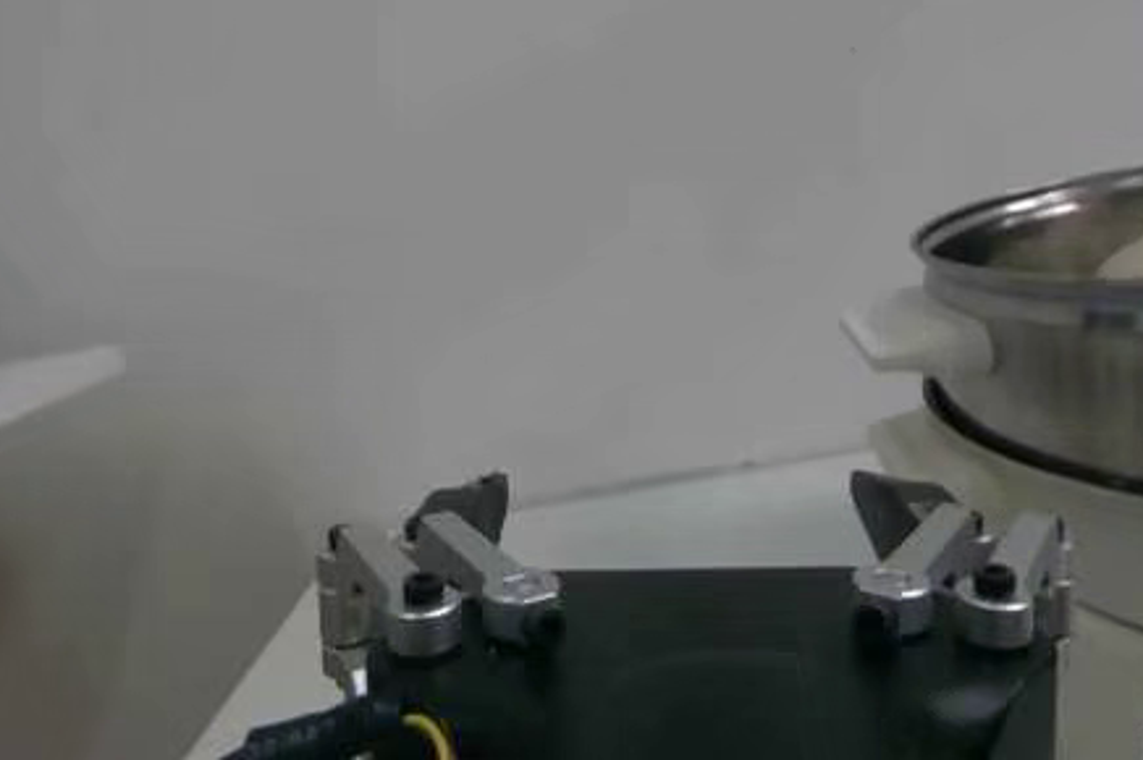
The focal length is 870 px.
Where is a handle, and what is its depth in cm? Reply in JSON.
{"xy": [910, 334], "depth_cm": 33.5}
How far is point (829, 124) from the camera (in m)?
0.672
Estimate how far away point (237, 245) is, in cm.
68.6
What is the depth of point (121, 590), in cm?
73.8
